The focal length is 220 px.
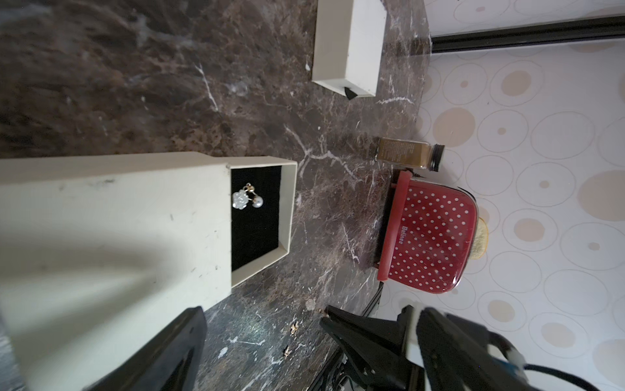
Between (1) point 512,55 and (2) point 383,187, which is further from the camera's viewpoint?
(1) point 512,55

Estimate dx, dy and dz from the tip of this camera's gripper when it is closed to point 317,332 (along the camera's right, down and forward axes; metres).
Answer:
(0.015, 0.167, 0.276)

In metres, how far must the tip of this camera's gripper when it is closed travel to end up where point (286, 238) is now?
0.095

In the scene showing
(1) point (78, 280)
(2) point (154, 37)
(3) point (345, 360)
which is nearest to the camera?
(1) point (78, 280)

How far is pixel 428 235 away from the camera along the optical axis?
513mm

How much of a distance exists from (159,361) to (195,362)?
0.081 feet

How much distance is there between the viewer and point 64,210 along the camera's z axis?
0.223ft

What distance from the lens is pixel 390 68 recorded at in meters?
0.375

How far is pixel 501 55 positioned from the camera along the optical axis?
57.6 cm

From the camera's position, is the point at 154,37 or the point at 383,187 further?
the point at 383,187

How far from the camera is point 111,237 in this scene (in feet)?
0.261

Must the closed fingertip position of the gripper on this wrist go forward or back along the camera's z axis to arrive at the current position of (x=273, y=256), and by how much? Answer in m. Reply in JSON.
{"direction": "forward", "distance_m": 0.084}

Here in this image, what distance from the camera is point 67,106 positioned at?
8.9 centimetres

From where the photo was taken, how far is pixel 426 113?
2.237ft

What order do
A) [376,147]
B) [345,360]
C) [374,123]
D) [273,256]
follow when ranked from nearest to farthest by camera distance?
[273,256] → [374,123] → [376,147] → [345,360]

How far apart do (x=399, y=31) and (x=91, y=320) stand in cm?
48.4

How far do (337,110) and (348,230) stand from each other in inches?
7.83

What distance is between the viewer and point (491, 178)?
23.79 inches

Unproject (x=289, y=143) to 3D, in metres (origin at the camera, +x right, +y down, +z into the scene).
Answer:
(-0.018, -0.046, 0.205)

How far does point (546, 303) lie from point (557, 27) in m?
0.626

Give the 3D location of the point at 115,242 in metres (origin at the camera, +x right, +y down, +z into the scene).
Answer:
(-0.072, 0.016, 0.081)

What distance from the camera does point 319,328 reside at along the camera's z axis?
0.376m

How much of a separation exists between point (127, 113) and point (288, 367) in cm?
33.8

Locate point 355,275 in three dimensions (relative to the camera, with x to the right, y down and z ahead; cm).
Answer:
(10.1, 16.3, 47.7)

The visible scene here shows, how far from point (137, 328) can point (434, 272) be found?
1.892ft

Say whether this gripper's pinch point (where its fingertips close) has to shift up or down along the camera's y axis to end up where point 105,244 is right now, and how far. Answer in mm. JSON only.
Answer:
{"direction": "up", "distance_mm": 34}

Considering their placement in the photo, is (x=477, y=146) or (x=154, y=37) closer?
(x=154, y=37)
